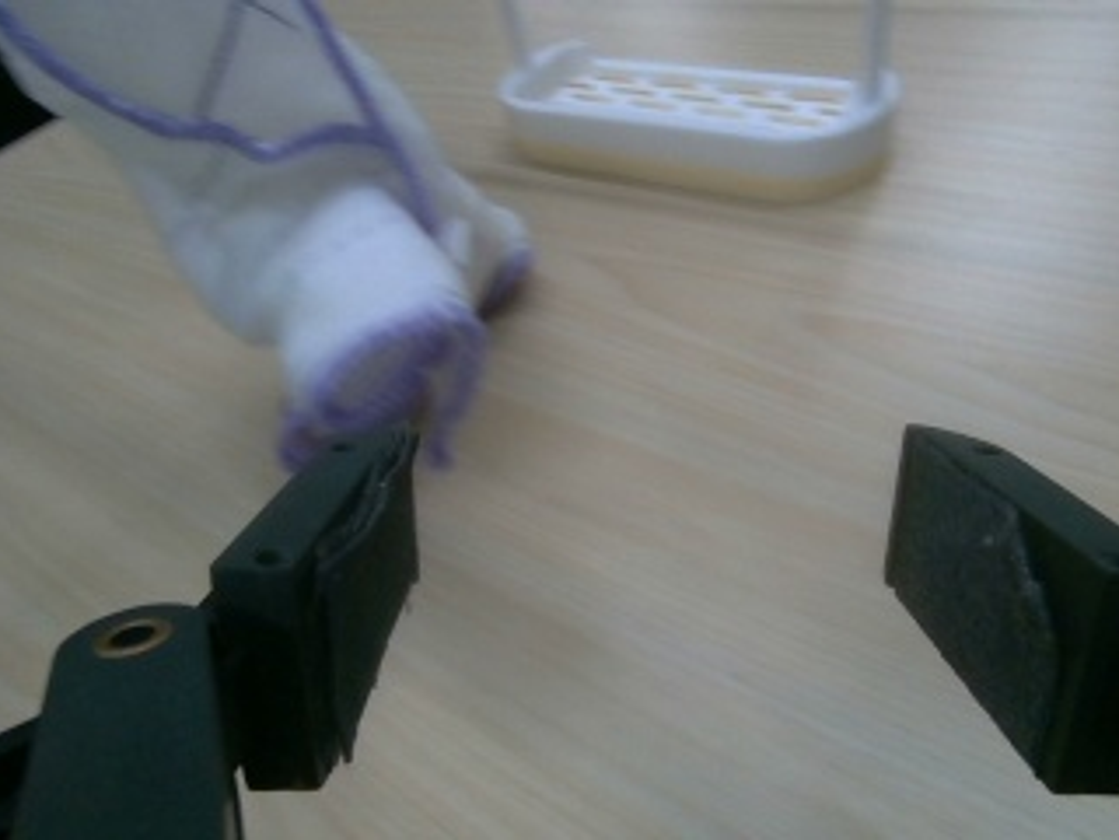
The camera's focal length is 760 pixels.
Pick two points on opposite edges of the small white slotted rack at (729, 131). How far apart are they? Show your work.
True size ~ 15.8 cm
Edges: (501, 99), (896, 99)
Size in pixels = 896 - 501 = 395 px
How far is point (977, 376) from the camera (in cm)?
20.4
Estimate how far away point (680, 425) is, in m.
0.215
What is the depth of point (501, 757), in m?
0.164
